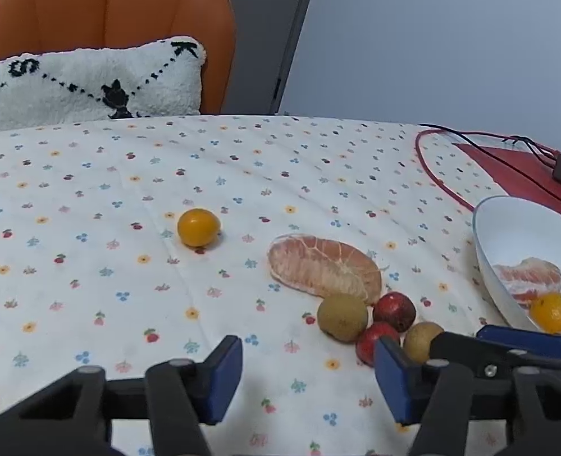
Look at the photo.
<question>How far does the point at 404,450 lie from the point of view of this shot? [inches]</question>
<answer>7.0 inches</answer>
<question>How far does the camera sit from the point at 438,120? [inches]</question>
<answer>44.6 inches</answer>
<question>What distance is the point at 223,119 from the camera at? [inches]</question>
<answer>16.2 inches</answer>
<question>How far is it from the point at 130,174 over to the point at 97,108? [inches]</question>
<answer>14.9 inches</answer>
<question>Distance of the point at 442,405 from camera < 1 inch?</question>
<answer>no</answer>
